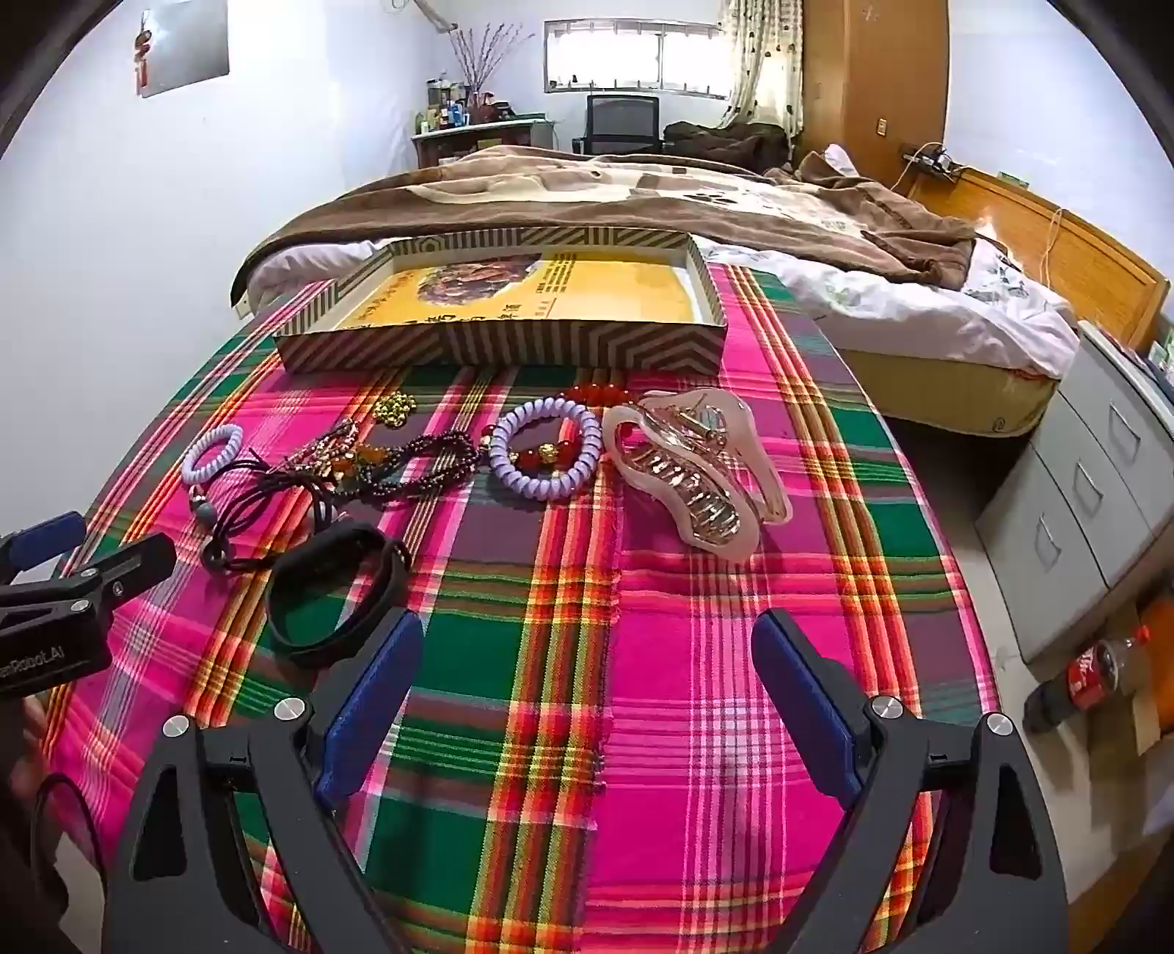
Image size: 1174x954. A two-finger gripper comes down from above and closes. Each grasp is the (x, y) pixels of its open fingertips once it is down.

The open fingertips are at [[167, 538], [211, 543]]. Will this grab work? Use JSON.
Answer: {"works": false, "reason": "misses"}

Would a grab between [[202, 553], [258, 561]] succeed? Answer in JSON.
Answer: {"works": true}

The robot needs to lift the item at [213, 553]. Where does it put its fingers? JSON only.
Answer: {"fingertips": [[230, 522], [244, 575]]}

